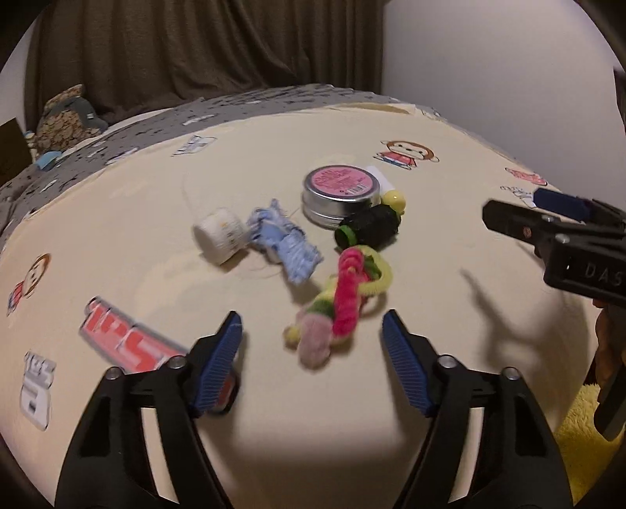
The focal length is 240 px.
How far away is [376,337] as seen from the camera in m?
0.123

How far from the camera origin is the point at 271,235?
15.5 cm

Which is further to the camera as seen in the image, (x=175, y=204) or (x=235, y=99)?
(x=235, y=99)

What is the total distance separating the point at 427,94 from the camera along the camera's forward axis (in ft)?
3.994

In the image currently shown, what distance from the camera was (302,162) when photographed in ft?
0.922

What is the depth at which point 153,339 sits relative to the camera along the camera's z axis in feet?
0.383

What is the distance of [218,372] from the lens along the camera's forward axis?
79 mm

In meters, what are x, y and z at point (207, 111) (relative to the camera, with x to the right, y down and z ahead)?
(-0.324, -0.430, 0.594)

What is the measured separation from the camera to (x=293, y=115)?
1.486 ft

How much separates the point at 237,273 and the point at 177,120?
65.7cm

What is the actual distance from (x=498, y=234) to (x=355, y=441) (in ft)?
0.715

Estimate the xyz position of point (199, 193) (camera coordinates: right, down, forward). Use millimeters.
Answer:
(-123, -63, 234)

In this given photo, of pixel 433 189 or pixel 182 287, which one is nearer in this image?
pixel 182 287

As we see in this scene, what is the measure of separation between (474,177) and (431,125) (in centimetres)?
25.7

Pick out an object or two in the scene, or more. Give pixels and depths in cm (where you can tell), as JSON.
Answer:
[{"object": "pink lid", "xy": [340, 192], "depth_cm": 18.3}, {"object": "white roll", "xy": [221, 235], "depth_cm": 14.8}, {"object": "cream printed bed cover", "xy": [450, 235], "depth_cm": 18.4}, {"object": "yellow-capped tube", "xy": [393, 200]}, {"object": "blue yarn scrap", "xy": [286, 243], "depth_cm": 14.7}]

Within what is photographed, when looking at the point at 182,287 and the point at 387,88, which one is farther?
the point at 387,88

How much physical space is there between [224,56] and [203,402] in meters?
1.532

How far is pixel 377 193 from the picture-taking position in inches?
7.43
